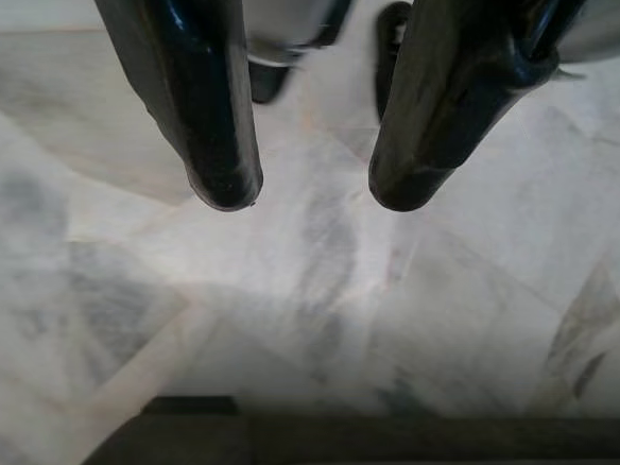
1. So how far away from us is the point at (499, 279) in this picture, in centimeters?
Somewhere near 72.0 centimeters.
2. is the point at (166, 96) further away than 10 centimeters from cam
No
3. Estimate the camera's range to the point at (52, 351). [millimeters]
About 633 millimeters.
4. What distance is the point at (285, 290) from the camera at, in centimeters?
It's 66.7 centimeters away.
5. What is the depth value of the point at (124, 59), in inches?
I'd estimate 2.4 inches.
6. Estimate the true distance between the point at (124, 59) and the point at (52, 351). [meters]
Close to 0.706 meters.
